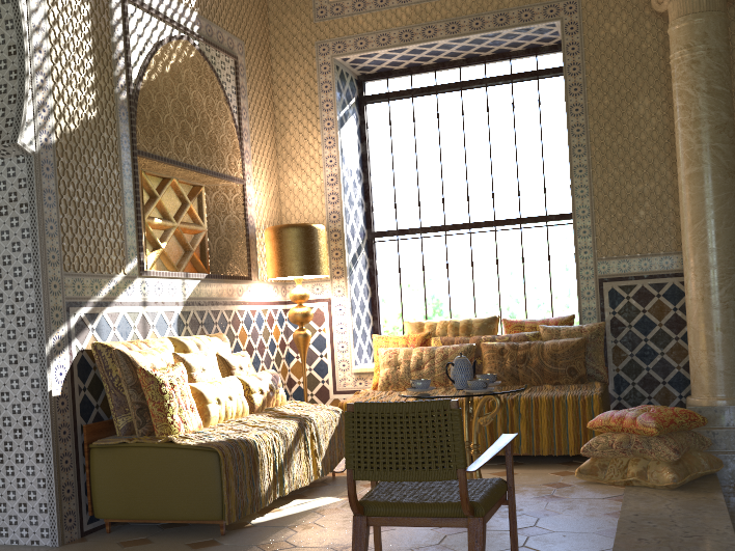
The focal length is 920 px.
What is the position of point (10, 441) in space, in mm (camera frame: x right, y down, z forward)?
(-2851, 1327, 7198)

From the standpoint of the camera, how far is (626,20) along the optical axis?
422 inches

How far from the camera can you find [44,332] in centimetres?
710

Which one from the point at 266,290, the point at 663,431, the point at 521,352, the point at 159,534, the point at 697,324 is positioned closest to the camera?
the point at 159,534

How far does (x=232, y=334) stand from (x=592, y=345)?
13.2ft

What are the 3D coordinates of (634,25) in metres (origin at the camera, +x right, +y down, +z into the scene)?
(3.03, -2.83, 10.70)

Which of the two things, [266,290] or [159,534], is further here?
[266,290]

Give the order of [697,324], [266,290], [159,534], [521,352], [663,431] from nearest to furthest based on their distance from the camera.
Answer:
[159,534]
[663,431]
[697,324]
[521,352]
[266,290]

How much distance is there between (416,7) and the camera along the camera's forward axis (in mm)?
11481

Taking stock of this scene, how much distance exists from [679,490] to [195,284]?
5.10m

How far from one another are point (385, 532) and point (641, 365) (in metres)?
4.78

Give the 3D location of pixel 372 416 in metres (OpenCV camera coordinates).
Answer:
(0.02, 0.74, 4.80)

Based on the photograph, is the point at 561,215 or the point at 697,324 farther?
the point at 561,215

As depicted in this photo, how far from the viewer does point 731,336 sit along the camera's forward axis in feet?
31.0

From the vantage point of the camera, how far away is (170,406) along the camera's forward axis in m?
7.45

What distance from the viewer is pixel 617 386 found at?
10.6 metres

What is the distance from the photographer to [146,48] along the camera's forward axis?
9.05 m

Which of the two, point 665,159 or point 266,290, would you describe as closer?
point 665,159

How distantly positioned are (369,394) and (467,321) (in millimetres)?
1495

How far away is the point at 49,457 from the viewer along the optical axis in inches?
278

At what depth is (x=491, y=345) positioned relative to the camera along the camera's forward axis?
34.2ft

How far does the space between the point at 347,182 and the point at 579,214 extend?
2990 millimetres

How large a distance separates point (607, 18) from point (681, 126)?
182 centimetres
